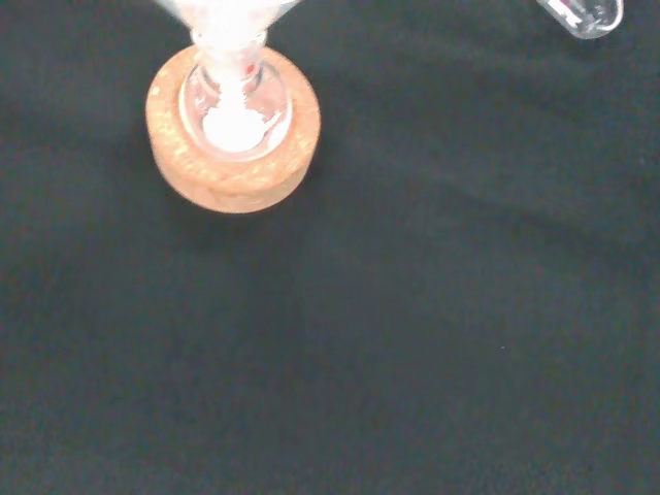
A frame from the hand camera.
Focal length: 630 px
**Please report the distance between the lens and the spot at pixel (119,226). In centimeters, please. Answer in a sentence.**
The camera sees the spot at pixel (119,226) at a depth of 29.1 centimetres.

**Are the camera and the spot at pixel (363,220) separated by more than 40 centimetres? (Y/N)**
N

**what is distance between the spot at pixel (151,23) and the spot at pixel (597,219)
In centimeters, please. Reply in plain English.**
Straight-line distance, the spot at pixel (151,23) to the spot at pixel (597,219): 25.9 centimetres.

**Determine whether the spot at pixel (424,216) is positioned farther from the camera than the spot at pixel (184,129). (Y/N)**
Y

